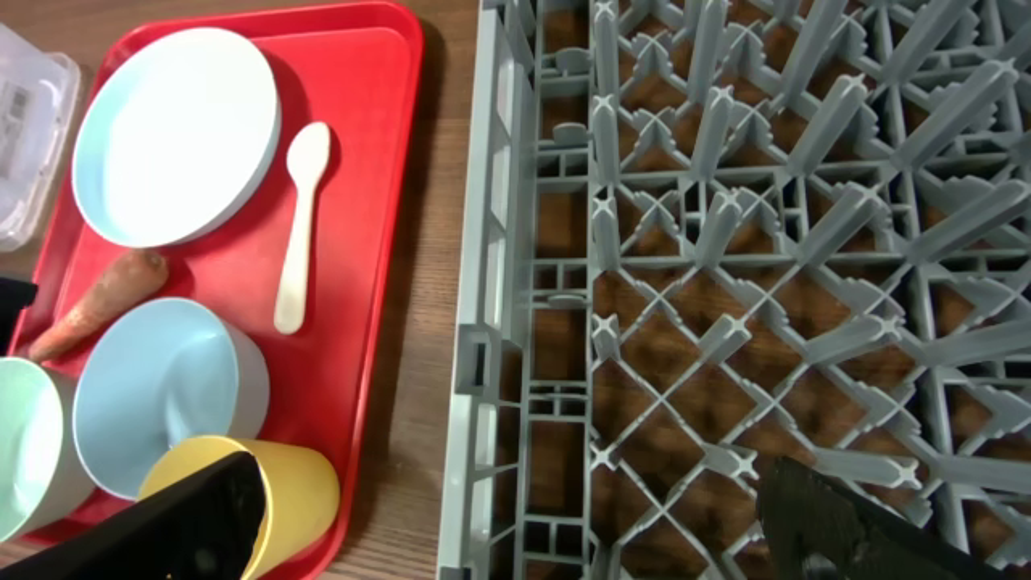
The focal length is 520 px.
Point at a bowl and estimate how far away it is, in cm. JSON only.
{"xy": [173, 384], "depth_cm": 35.8}
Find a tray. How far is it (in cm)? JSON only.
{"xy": [342, 49], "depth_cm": 40.2}
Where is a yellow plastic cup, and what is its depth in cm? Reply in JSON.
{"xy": [298, 476], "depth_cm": 27.8}
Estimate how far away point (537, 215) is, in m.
0.33
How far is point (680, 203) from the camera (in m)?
0.30
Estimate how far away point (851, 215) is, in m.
0.22
